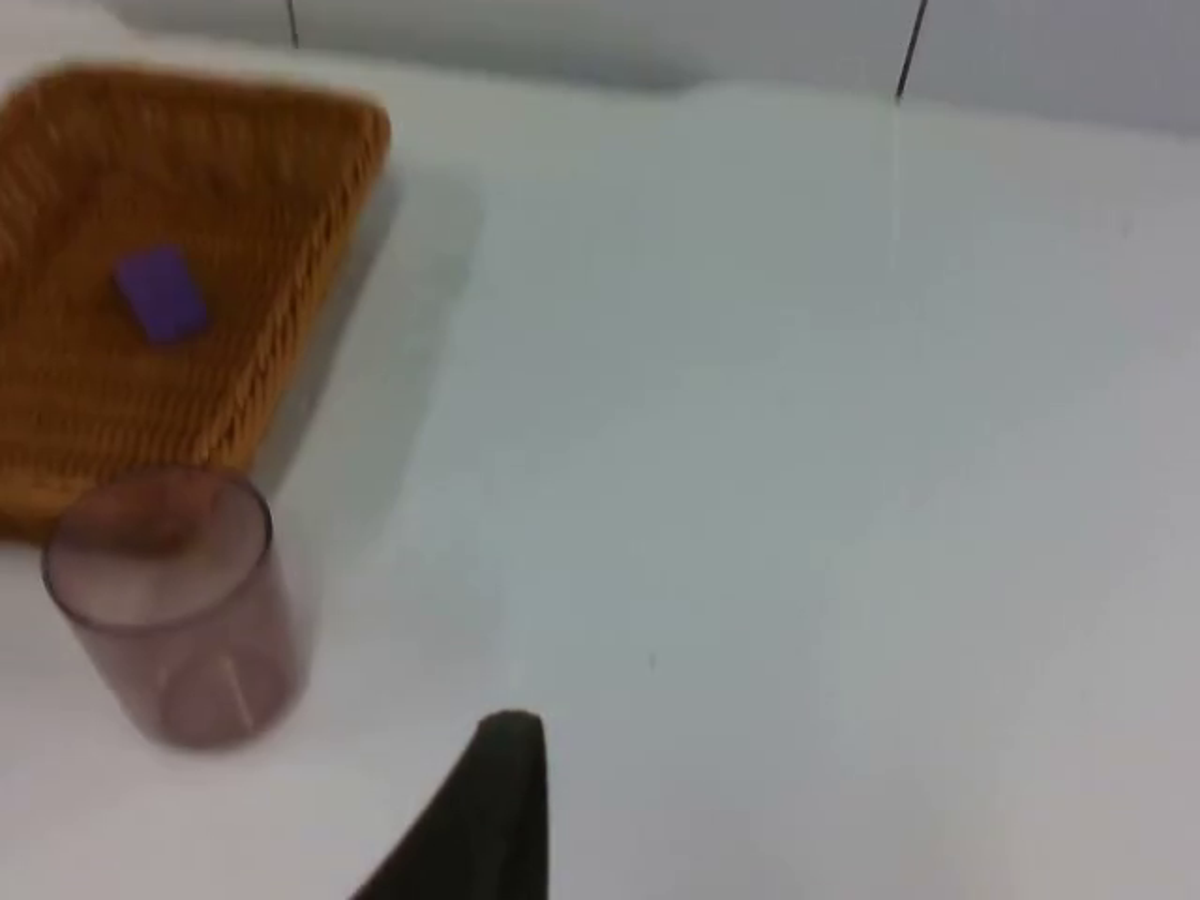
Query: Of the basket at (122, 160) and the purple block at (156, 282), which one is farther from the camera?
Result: The basket lies farther out.
